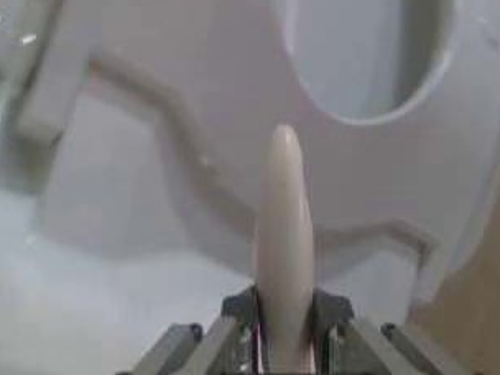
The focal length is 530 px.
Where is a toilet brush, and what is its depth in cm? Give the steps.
Position in the image: (282, 236)
Endpoints: (255, 249), (314, 249)
Apparent size = 314 - 255 = 59 px
Actual size: about 2.0 cm
Depth = focal length * actual size / apparent size = 530 * 2.0 / 59 = 18.0 cm
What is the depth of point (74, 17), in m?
0.300
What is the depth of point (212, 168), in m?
0.358
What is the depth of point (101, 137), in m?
0.323
